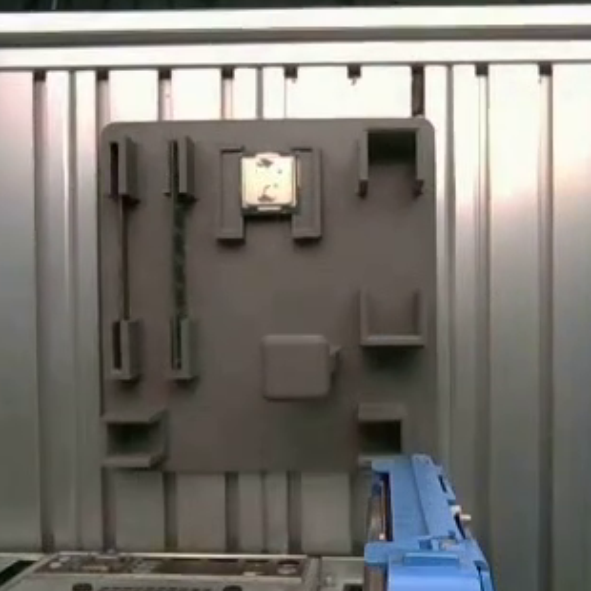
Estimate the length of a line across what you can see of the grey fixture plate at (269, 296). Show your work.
Real span ≈ 21.7 cm
Edge pixels: (265, 120), (270, 471)
Apparent span = √((270 − 265)² + (471 − 120)²) = 351 px
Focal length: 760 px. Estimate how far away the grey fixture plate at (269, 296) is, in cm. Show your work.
Depth = focal length × real span ÷ apparent span = 760 × 21.7 ÷ 351 = 47.0 cm
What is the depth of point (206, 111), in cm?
47.1
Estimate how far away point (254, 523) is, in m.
0.480
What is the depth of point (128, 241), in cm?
46.6
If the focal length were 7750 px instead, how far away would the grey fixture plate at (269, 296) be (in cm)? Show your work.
Depth = focal length × real span ÷ apparent span = 7750 × 21.7 ÷ 351 = 479.1 cm
